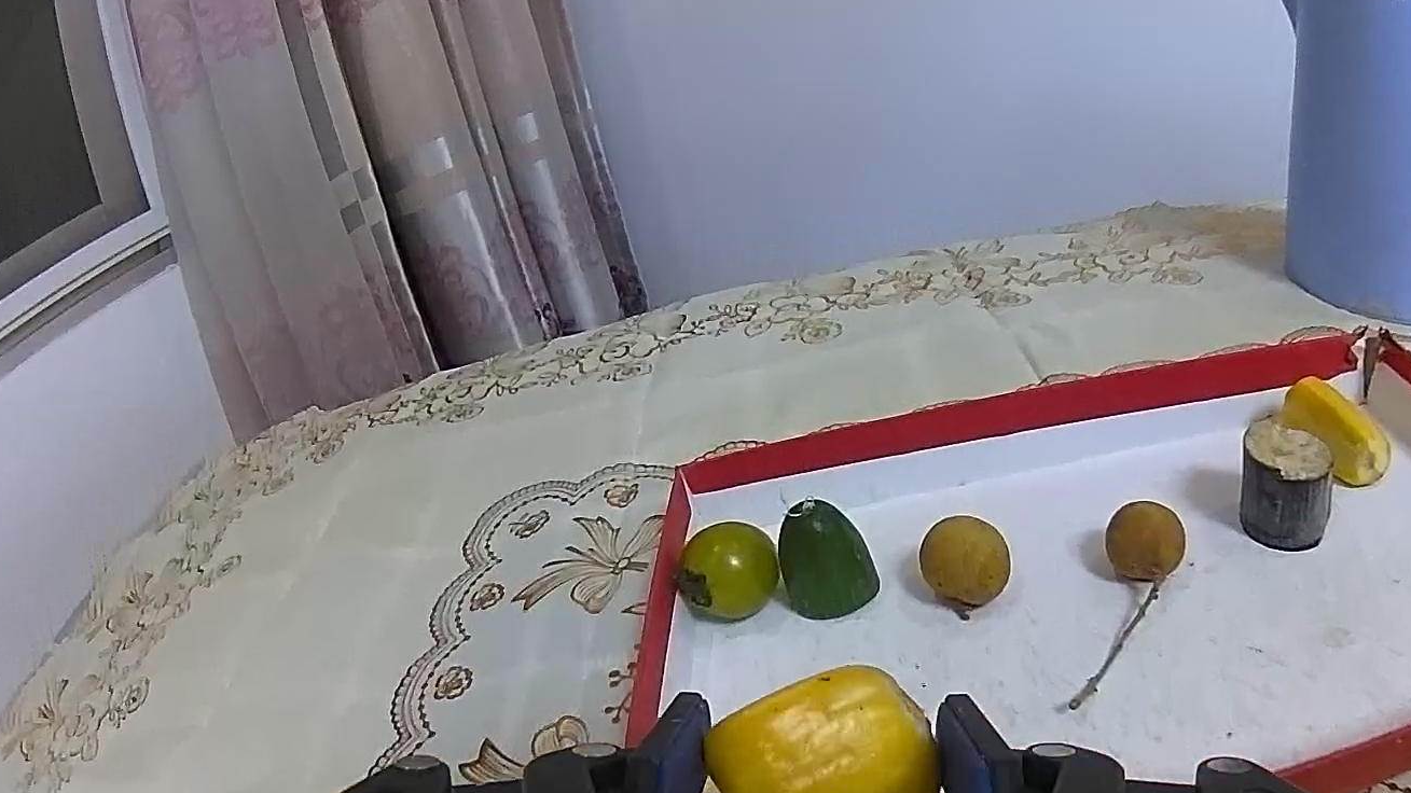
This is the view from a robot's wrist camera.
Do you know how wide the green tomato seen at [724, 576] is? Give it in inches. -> 1.4 in
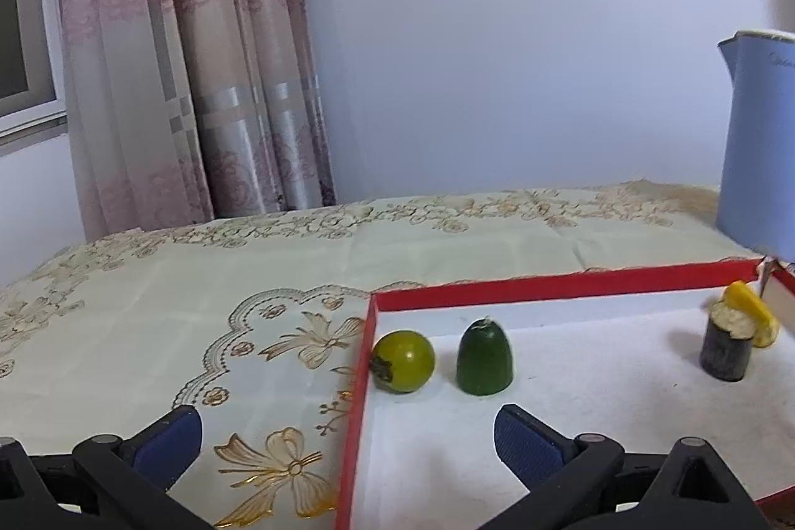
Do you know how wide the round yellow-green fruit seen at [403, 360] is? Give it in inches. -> 1.4 in
